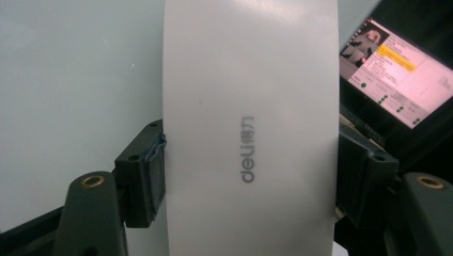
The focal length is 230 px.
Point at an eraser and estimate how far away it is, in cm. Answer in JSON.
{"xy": [251, 107], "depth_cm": 8.5}
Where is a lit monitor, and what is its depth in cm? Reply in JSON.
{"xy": [394, 75], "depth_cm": 127.7}
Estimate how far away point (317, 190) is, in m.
0.086
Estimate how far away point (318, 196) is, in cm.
8.6
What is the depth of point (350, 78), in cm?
138.4
